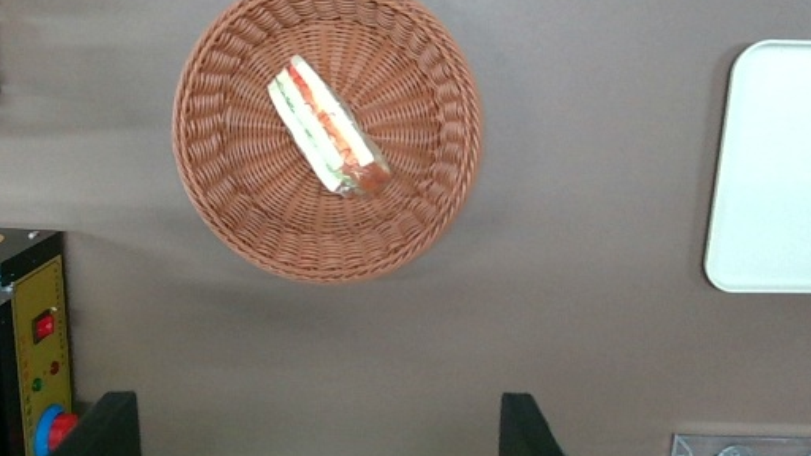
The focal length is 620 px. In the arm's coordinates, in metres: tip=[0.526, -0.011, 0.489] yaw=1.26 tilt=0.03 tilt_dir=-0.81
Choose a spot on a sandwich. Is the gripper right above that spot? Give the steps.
Sandwich: pixel (323, 125)
Where the gripper would land: (359, 185)
Gap right in the picture ~ -0.031 m
Gap up in the picture ~ 0.049 m
Picture right, in the arm's axes = (cos(yaw), sin(yaw)) = (cos(1.26), sin(1.26)) = (0.306, 0.952)
Picture up, in the arm's axes = (-sin(yaw), cos(yaw)) = (-0.952, 0.306)
Move = gap right * picture right + gap up * picture up = -0.031 * (0.306, 0.952) + 0.049 * (-0.952, 0.306) = (-0.056, -0.015) m
Goal = tip + move = (0.526, -0.011) + (-0.056, -0.015) = (0.470, -0.026) m
Distance to move = sqrt((-0.056)**2 + (-0.015)**2) = 0.058 m
Lined up (within 0.02 m)? 0.058 >= 0.02, so no
